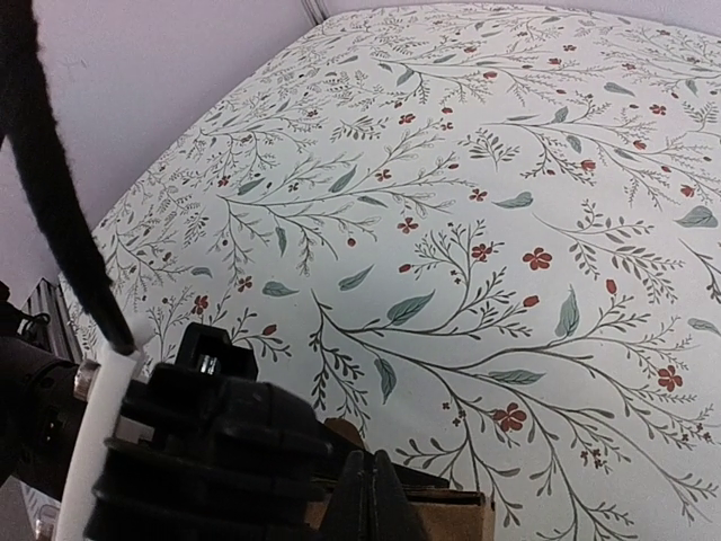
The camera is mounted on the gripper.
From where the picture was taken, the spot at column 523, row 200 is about 243mm away.
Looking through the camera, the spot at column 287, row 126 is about 420mm away.
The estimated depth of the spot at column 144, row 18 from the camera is 458mm.
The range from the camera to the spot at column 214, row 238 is 344mm.
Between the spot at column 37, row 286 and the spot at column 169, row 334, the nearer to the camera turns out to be the spot at column 169, row 334.
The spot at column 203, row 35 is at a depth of 548mm.
